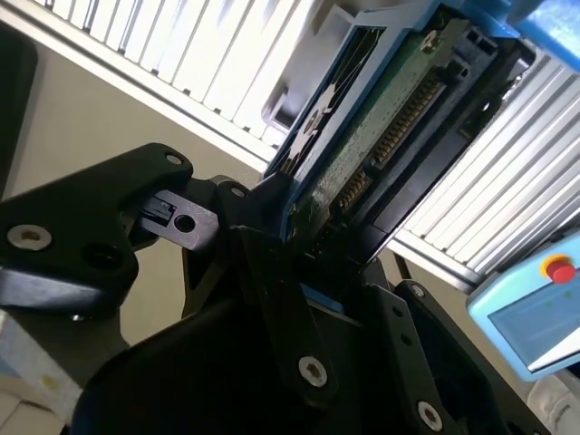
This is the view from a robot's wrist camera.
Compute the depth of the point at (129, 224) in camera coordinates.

90mm

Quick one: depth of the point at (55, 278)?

61mm

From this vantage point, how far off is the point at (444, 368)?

101mm

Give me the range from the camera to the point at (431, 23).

104mm

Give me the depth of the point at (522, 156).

427mm

